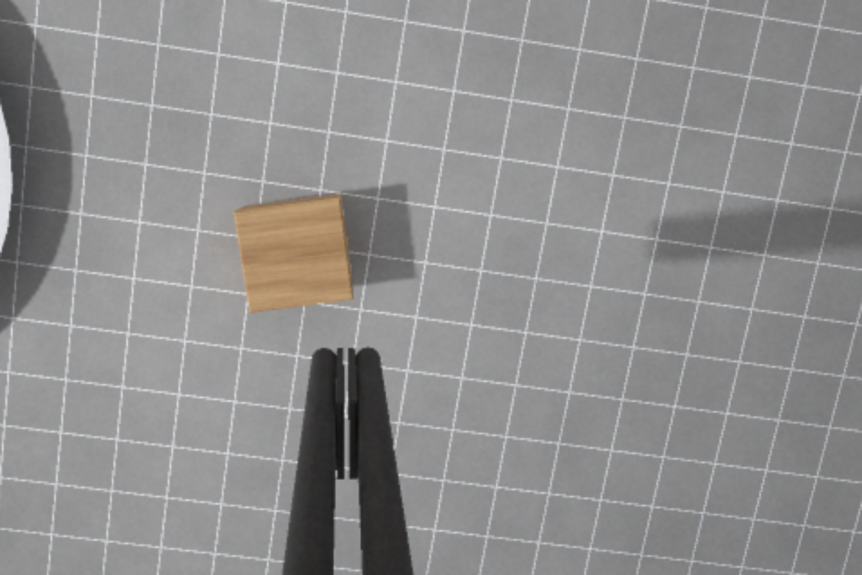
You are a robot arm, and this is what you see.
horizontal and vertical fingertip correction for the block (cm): left 2.0 / up 1.1
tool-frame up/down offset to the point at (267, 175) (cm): up 3.9
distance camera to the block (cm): 21.1
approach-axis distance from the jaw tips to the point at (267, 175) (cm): 11.0
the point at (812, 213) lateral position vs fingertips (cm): right 21.0
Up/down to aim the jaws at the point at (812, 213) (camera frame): up
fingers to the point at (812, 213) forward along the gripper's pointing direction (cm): 10.8
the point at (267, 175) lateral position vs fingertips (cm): left 3.3
